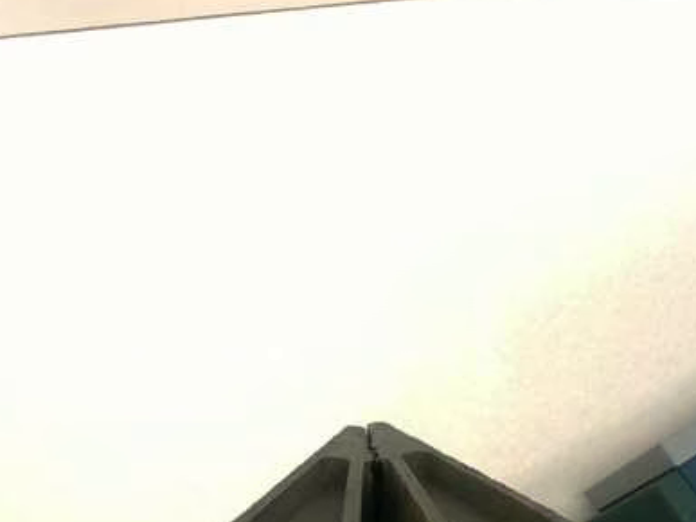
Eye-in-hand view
Camera-to-spot at (222, 299) range? (in metres) Reply in plain English.
=> I'd estimate 0.379 m.
the depth at the spot at (373, 72)? (in metres) Reply in plain English.
=> Roughly 0.461 m.
How far apart, point to point, are the spot at (373, 72) and the spot at (409, 312)? (in metres) Reply in plain English.
=> Looks like 0.154 m.
How far is the spot at (606, 143) away from the spot at (222, 299)? (in metres) Reply in plain English.
=> Close to 0.235 m.
How far are the spot at (677, 224) and the spot at (26, 402) from each other? (in metres) Reply in plain English.
=> approx 0.343 m
Where along the depth axis is the spot at (677, 224), counting from the camera? (in metres) Reply in plain English.
=> Maybe 0.427 m.
Checking: how far is the spot at (409, 312) from my camera right now? (in metres) Reply in plain English.
=> Looks like 0.385 m.
The spot at (606, 143) and the spot at (26, 402): which of them is farther from the lens? Reply in plain English.
=> the spot at (606, 143)
